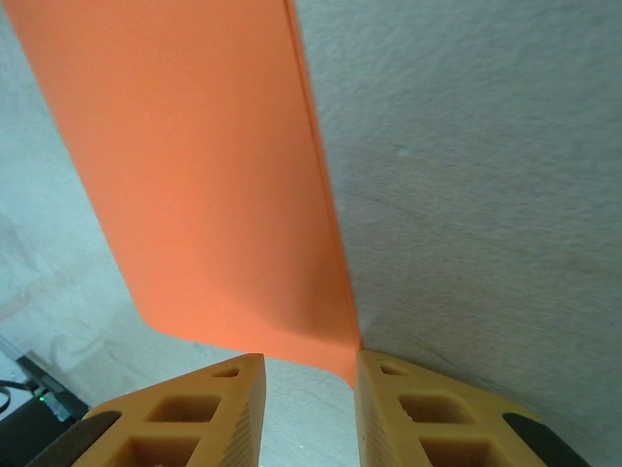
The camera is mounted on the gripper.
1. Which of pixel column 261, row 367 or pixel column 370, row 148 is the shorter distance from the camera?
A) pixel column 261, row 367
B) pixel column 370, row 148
B) pixel column 370, row 148
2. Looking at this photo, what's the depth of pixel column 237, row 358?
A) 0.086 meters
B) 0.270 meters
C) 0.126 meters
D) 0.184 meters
A) 0.086 meters
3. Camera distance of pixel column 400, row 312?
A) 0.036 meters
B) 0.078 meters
B) 0.078 meters
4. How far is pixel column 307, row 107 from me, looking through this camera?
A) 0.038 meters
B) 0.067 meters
B) 0.067 meters
